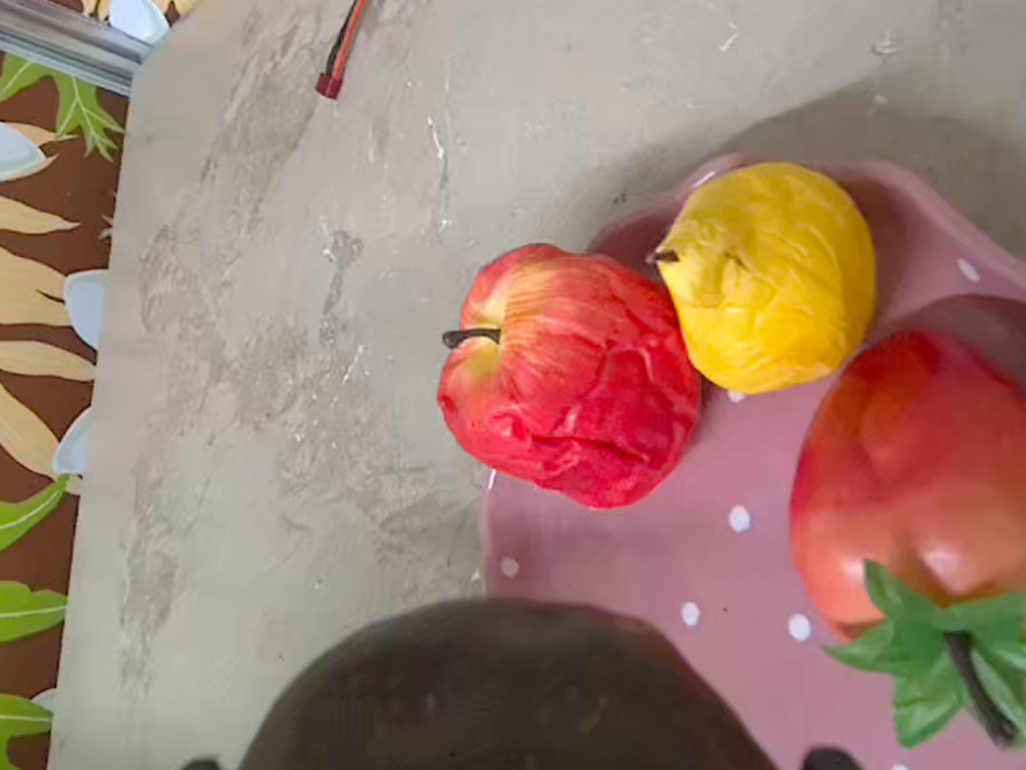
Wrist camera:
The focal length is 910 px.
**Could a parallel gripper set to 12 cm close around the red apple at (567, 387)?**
Yep

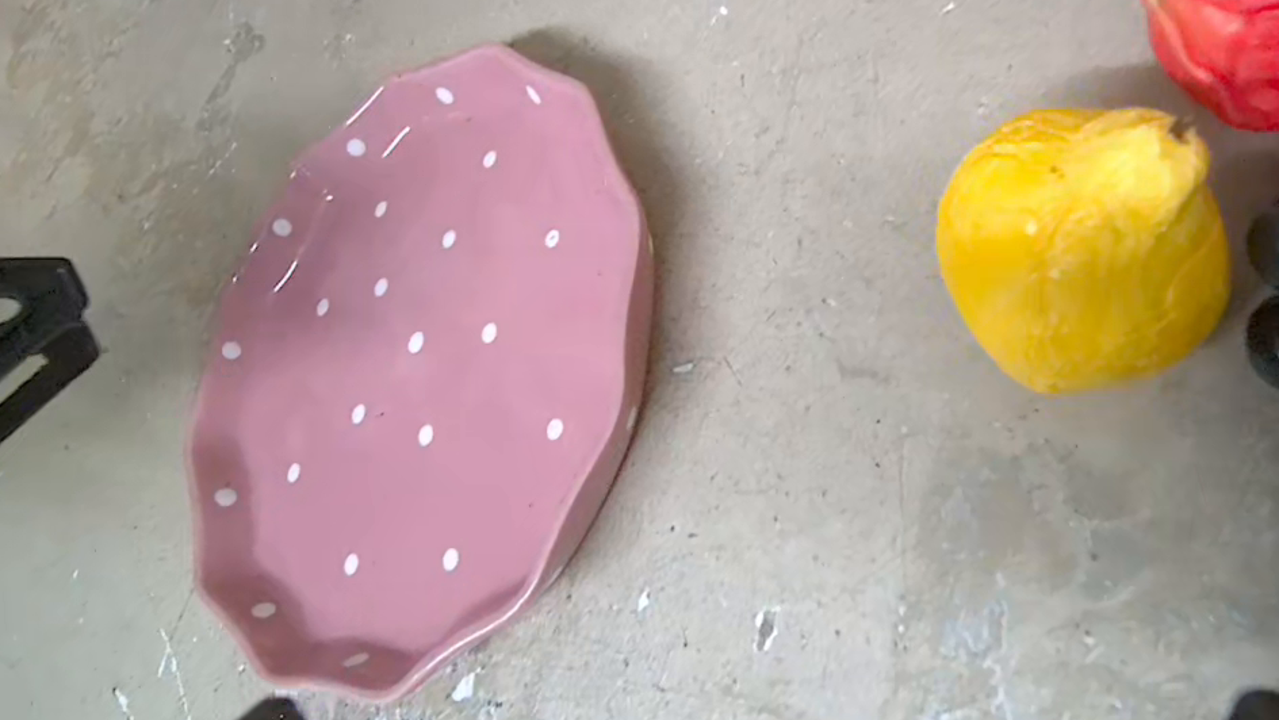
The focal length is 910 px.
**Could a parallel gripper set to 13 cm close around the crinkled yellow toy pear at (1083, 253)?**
Yep

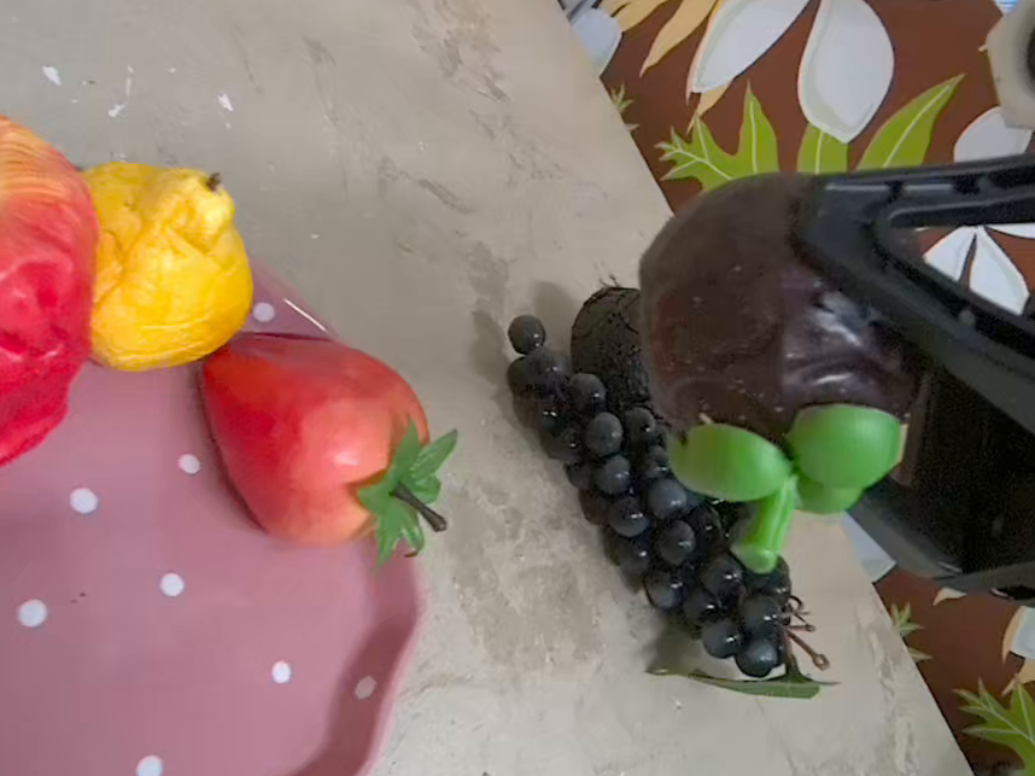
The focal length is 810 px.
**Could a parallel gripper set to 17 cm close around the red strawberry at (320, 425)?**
Yep

